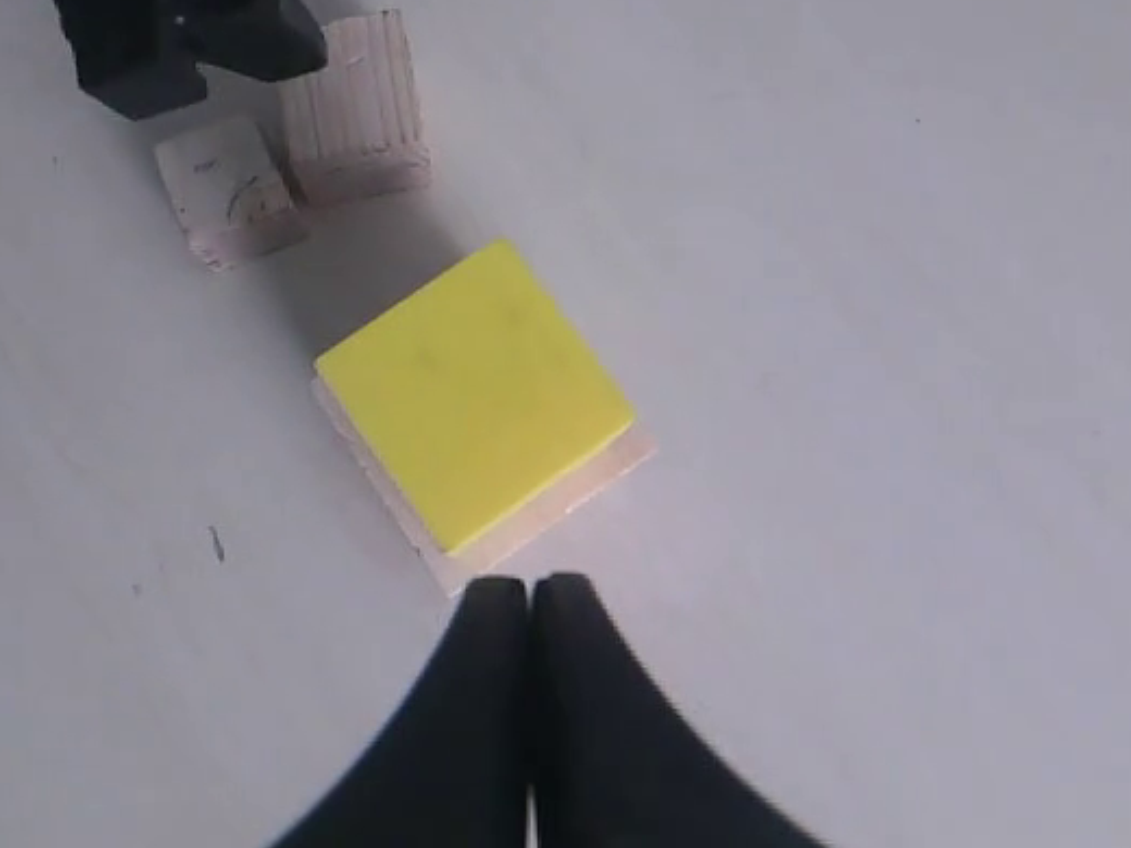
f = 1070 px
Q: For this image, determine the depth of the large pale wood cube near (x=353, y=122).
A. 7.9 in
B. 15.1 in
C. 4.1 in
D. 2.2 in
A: B.
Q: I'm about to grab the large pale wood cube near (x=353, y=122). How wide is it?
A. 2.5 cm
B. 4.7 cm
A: B.
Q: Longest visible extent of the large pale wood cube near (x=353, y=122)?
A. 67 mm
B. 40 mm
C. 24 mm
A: A.
